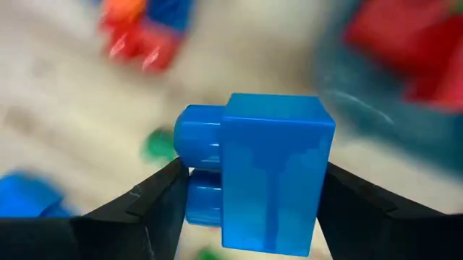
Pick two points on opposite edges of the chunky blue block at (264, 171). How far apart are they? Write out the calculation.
Physical size ≈ 5.2 cm
Edge pixels: (185, 162), (323, 178)
Size in the image = sqrt((323 - 185)^2 + (178 - 162)^2) = 139 px
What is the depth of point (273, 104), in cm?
9.0
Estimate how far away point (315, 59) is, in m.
0.227
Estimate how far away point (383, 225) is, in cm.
6.1
